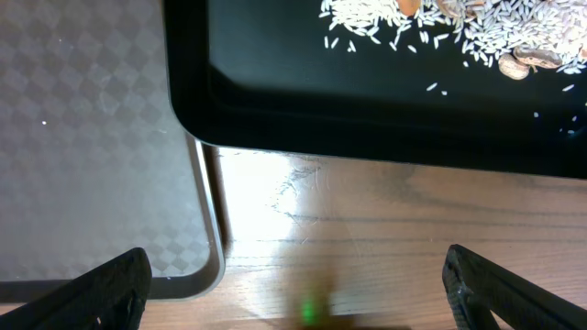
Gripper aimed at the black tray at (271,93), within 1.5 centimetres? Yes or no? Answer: No.
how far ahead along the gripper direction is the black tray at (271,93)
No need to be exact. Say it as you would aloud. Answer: Twelve centimetres.
